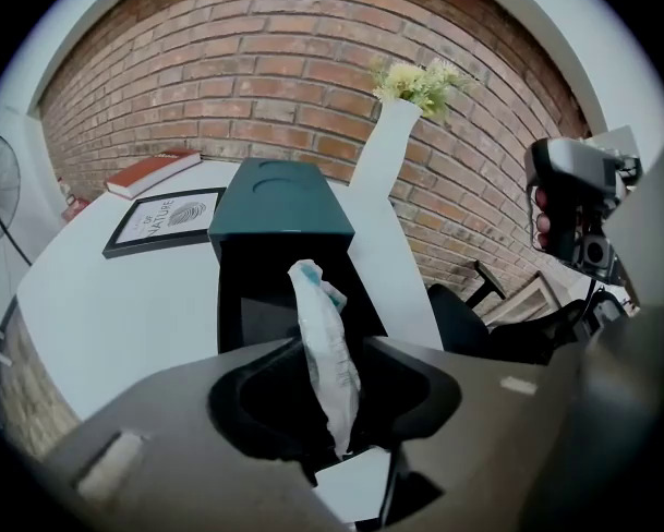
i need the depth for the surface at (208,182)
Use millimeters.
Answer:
About 303 millimeters
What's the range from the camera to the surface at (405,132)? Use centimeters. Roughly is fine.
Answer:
About 25 centimeters
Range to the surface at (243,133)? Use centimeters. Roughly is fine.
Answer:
About 35 centimeters
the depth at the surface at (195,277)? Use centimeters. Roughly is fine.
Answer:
About 17 centimeters
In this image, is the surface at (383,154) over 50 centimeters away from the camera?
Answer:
No
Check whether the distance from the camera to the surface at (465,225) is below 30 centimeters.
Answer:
No
